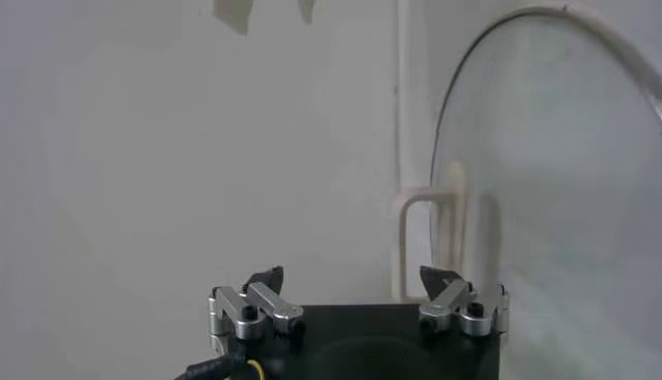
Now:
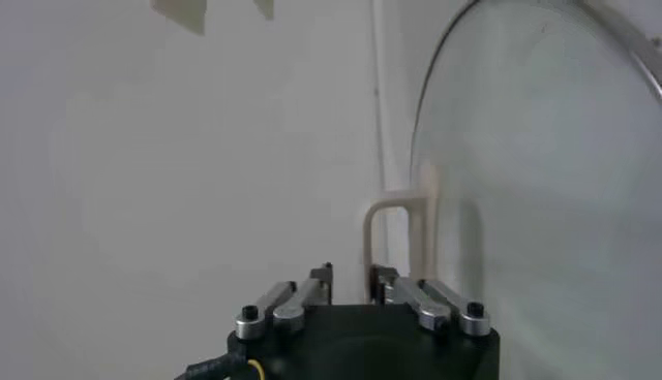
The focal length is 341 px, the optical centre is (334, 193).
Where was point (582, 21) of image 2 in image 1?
[601, 49]
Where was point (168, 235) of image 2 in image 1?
[191, 220]
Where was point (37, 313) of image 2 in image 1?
[67, 288]
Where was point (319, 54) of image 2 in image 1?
[342, 52]
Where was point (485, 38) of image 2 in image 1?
[512, 53]
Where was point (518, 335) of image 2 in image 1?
[529, 316]
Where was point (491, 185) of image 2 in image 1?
[511, 184]
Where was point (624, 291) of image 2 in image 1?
[623, 275]
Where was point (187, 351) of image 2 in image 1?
[205, 330]
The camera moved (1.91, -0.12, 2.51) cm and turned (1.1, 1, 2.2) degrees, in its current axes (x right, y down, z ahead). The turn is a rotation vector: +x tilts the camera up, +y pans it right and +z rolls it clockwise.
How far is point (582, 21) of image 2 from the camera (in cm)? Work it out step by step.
In image 1: (601, 49)
Lens distortion: small
With the camera's turn undone = (601, 49) rotated by (-1.1, -1, -2.2) degrees = (584, 49)
Parallax in y = 49 - 21 = 28 px
Pixels from centre = 49 - 193 = -144 px
Depth = (focal length * move down - pixels from centre * move ahead) / parallax = (341 * (-0.12) - (-144) * 2.51) / 28 = (-40.92 - (-361.44)) / 28 = 320.52 / 28 = 11.4 cm
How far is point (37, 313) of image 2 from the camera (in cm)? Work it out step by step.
In image 1: (67, 288)
Lens distortion: small
With the camera's turn undone = (67, 288) rotated by (-1.1, -1, -2.2) degrees = (60, 307)
Parallax in x = 60 - 37 = 23 px
Pixels from centre = 60 - 334 = -274 px
Depth = (focal length * move right - pixels from centre * move ahead) / parallax = (341 * 1.91 - (-274) * 2.51) / 23 = (651.31 - (-687.74)) / 23 = 1339.05 / 23 = 58.2 cm
